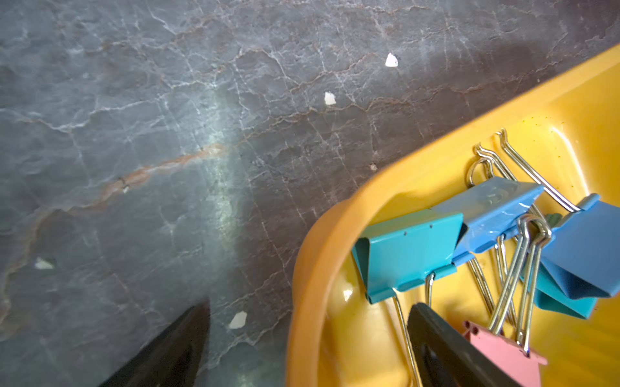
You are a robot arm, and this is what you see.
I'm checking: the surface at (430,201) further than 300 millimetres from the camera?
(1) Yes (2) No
(2)
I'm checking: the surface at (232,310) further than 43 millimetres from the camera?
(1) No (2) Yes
(2)
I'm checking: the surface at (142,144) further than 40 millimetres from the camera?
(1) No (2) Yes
(2)
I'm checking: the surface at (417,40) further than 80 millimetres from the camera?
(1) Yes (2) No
(1)
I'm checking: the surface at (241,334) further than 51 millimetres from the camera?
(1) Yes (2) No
(1)
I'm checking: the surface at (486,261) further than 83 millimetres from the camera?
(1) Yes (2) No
(1)
